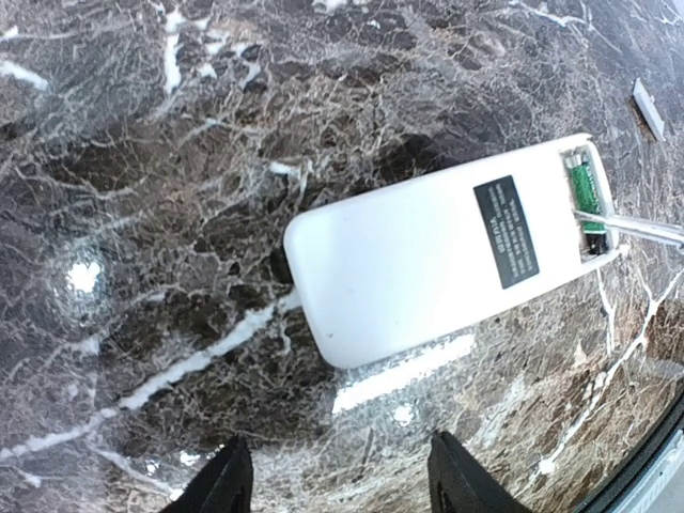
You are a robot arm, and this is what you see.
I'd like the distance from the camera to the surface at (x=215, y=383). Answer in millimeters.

120 mm

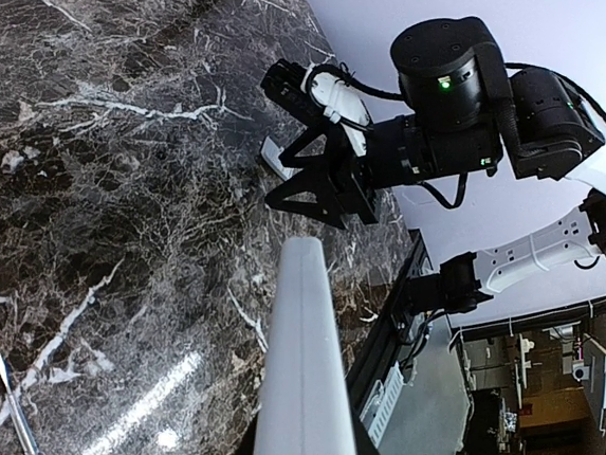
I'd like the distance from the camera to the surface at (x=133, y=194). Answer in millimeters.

239 mm

